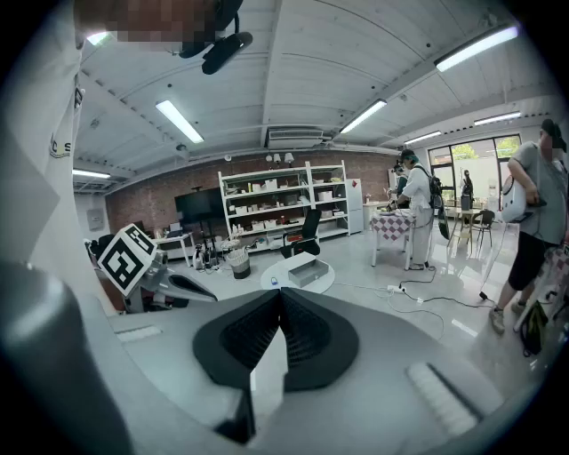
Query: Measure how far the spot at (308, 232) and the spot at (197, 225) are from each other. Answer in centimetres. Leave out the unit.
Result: 314.2
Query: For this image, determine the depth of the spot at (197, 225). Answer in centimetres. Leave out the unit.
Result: 351.6
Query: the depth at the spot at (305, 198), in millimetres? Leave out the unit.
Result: 3379
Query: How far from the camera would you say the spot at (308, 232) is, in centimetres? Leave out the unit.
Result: 209.4
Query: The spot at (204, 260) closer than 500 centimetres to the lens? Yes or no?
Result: yes
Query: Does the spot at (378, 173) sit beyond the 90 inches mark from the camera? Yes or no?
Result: yes
